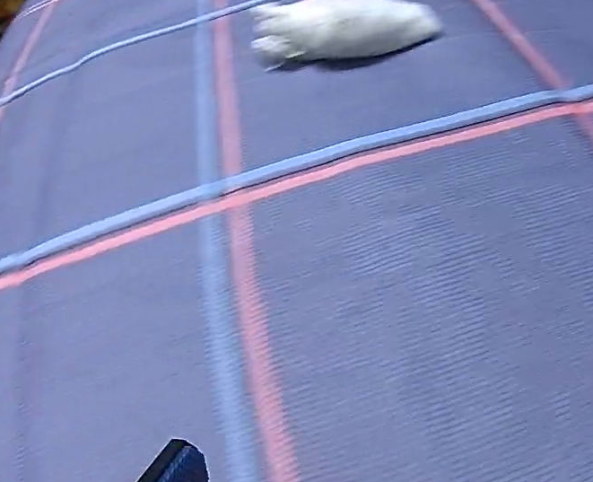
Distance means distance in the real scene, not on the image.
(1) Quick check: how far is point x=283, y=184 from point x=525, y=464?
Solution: About 13.7 cm apart.
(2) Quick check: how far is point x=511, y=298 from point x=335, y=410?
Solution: About 6.6 cm apart.
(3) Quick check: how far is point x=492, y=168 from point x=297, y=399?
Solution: About 11.3 cm apart.
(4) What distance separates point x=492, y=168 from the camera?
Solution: Estimated at 20.0 cm.
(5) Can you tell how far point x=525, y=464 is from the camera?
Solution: Approximately 13.1 cm.
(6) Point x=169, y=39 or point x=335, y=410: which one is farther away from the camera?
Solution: It would be point x=169, y=39.
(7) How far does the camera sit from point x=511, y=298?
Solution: It's about 16.4 cm away.
